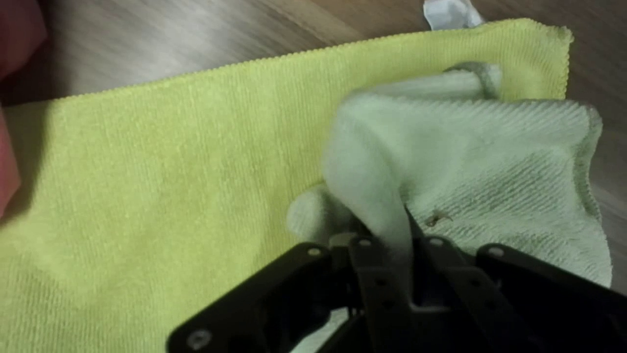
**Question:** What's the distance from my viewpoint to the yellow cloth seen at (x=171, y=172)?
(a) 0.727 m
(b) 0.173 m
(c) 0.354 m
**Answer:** (b)

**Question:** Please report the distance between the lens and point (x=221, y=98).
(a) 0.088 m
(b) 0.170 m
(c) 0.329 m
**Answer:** (b)

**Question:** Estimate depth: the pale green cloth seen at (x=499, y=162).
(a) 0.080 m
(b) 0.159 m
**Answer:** (b)

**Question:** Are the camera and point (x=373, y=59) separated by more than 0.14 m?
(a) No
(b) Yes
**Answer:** (b)

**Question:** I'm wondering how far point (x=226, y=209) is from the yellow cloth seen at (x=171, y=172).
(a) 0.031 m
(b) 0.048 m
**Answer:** (a)

